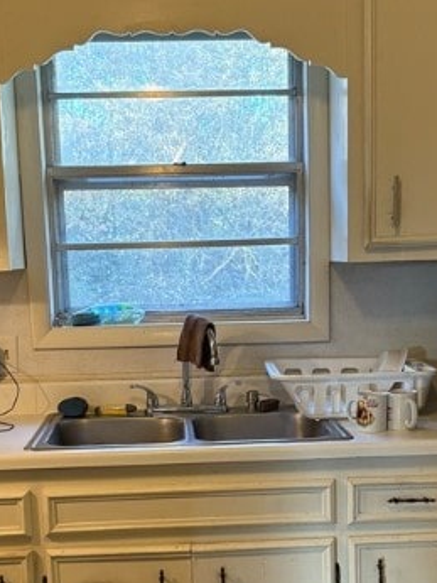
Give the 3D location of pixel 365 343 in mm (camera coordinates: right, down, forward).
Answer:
(466, 169, 2906)

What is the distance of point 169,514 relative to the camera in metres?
2.29

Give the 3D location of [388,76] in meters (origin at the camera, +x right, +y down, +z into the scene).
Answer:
(0.47, -0.59, 2.64)

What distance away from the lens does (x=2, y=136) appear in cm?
261

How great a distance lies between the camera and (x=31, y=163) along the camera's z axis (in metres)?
2.83

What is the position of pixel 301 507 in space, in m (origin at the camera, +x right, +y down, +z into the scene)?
(0.21, 0.56, 2.31)

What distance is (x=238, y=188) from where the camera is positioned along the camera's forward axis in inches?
118

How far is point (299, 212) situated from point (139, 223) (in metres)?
0.51

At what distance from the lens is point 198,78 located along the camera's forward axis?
117 inches

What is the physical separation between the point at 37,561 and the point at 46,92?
4.72ft

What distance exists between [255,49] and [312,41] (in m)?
0.36

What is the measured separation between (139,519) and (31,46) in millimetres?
1307

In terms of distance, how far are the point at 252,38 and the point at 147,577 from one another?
156cm

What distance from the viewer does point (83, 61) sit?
9.59ft

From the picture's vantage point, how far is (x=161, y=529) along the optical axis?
2.29 m

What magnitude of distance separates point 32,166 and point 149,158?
0.37 meters

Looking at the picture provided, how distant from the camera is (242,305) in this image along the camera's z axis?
2.98m

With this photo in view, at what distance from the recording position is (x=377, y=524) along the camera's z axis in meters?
2.32
